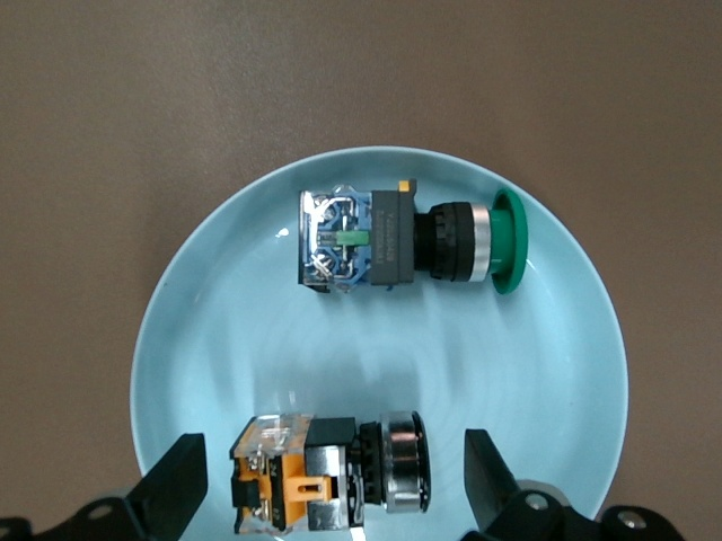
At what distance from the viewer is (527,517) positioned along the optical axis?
0.10m

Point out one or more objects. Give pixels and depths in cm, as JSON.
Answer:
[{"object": "orange switch", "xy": [326, 473], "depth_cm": 14.2}, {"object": "blue plate", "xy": [226, 326], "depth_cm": 17.6}]

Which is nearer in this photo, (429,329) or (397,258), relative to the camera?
(397,258)

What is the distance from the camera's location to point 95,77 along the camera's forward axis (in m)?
0.18

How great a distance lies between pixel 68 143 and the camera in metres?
0.18

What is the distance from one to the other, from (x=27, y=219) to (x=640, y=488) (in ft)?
0.92

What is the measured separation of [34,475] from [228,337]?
9.8cm

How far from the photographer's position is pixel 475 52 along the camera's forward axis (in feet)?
0.60

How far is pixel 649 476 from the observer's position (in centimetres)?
18.5

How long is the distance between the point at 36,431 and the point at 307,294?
0.407 feet

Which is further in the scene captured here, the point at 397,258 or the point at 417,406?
the point at 417,406

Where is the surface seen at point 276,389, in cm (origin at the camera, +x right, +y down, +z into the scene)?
(-3.6, 4.6, 17.7)

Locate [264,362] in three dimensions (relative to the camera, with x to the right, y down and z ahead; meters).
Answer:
(-0.040, 0.035, 0.177)

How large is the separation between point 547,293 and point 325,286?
91 millimetres

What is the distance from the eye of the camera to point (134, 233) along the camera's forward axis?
7.00 inches

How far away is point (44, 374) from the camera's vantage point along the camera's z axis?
0.18 m

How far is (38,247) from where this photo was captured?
177 millimetres
